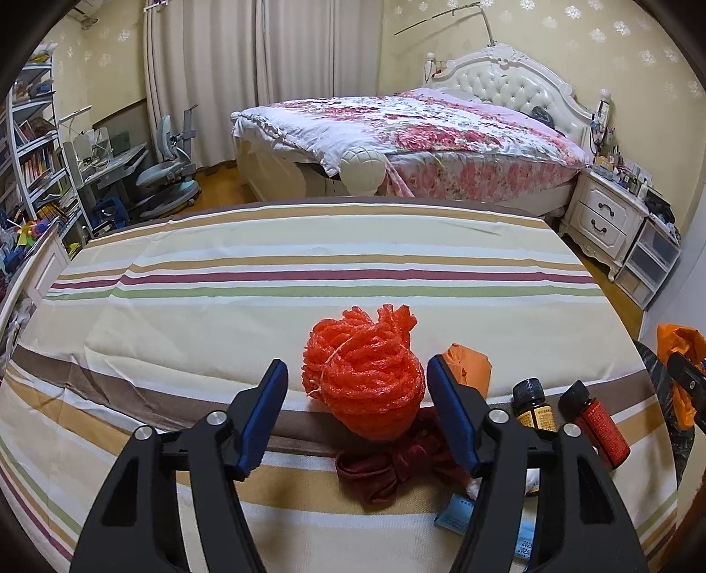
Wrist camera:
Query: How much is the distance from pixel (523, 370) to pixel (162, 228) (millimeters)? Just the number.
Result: 428
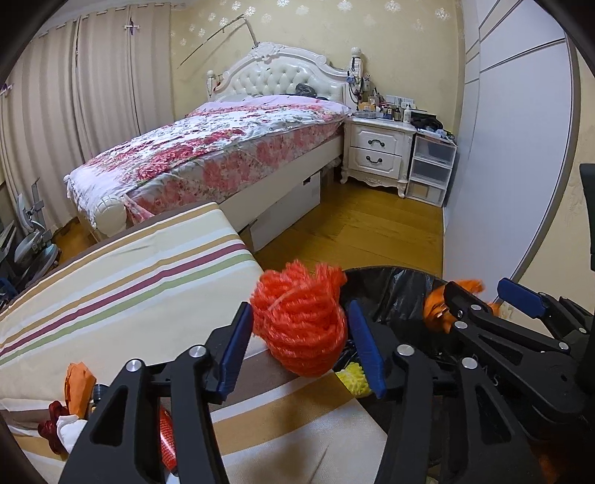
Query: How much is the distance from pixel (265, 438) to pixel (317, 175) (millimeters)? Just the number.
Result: 1441
